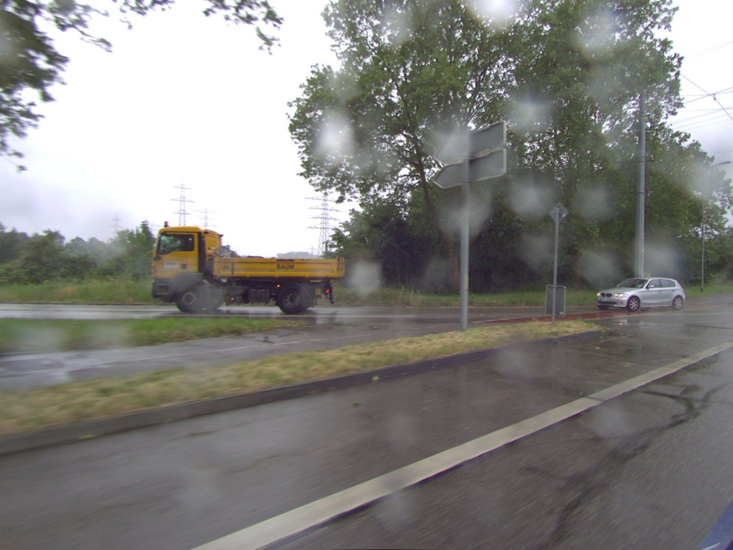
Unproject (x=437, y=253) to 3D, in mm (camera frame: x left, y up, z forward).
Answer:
(-3933, 1122, 24824)

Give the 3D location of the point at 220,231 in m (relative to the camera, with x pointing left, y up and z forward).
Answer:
(5.69, 1.65, 18.04)

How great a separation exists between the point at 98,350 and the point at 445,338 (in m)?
6.25

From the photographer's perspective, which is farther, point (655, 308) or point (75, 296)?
point (75, 296)

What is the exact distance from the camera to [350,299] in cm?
2143

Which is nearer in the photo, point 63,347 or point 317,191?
point 63,347

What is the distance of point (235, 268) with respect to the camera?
640 inches

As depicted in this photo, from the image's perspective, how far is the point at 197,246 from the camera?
1659 cm

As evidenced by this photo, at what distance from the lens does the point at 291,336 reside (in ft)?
33.8

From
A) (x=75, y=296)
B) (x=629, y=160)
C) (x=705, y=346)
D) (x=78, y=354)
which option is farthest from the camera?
(x=629, y=160)

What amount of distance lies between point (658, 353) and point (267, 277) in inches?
495

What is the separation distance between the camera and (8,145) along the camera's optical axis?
37.5ft

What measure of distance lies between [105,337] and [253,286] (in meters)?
7.99

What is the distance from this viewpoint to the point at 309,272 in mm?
16236

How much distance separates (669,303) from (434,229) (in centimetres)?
1248

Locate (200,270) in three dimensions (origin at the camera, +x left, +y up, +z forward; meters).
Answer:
(5.87, 0.17, 16.43)

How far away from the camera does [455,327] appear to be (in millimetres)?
11695

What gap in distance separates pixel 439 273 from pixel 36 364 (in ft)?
68.4

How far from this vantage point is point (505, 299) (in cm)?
2206

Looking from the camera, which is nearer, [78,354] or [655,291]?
[78,354]

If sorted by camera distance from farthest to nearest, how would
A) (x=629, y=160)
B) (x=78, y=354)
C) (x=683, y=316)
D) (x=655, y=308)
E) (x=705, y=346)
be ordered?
(x=629, y=160)
(x=655, y=308)
(x=683, y=316)
(x=705, y=346)
(x=78, y=354)

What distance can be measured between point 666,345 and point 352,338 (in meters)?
6.45

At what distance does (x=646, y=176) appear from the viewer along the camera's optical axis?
25.2 m
